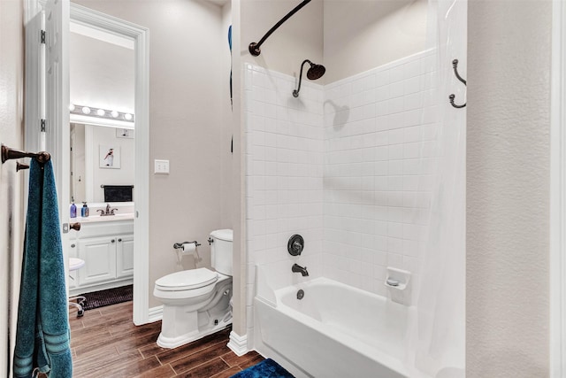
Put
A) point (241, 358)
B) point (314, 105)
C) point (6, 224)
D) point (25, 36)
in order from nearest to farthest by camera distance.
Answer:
point (6, 224)
point (25, 36)
point (241, 358)
point (314, 105)

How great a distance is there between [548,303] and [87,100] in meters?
4.18

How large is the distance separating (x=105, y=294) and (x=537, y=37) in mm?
3688

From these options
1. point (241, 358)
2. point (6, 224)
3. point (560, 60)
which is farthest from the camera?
point (241, 358)

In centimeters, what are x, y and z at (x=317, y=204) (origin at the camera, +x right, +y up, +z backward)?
(28, -12, -239)

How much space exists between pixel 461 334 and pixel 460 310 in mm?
78

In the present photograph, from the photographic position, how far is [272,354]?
188cm

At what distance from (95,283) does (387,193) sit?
3068 millimetres

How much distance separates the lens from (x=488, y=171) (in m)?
0.50

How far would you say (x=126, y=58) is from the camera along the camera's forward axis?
329 cm

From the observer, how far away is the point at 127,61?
10.9 ft

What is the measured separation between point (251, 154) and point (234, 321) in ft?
3.85

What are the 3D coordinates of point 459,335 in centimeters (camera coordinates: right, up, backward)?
(61, -51, -102)

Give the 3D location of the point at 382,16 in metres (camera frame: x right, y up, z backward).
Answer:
(0.67, 1.16, -1.98)

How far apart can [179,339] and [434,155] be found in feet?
6.65

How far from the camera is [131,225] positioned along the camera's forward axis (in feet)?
10.8

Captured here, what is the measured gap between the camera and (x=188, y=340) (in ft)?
6.99

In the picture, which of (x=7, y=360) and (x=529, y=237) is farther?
(x=7, y=360)

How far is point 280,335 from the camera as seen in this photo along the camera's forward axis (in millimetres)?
1797

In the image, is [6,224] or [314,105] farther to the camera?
[314,105]

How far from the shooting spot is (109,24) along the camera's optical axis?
222 centimetres

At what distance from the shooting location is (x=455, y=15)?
1.12 m

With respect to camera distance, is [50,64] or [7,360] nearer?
[7,360]
